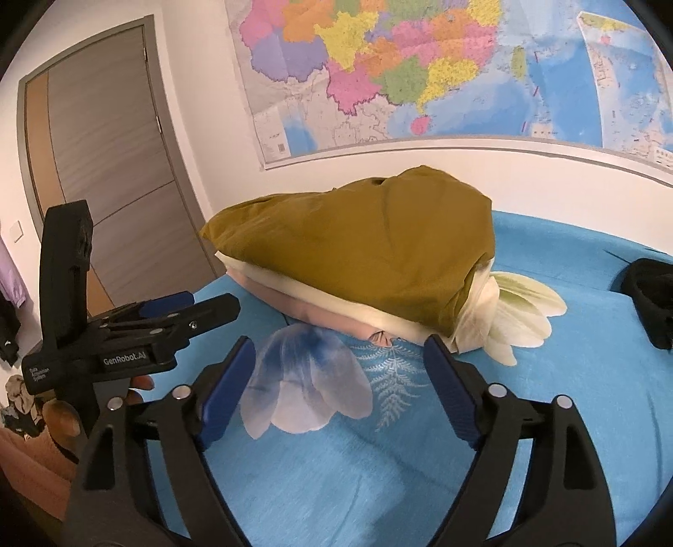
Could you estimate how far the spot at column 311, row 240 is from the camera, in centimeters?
23.5
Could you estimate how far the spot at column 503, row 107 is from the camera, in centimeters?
22.7
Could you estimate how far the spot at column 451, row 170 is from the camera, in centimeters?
33.6
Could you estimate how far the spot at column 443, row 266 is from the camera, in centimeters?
17.6
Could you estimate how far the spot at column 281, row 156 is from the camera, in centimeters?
61.2
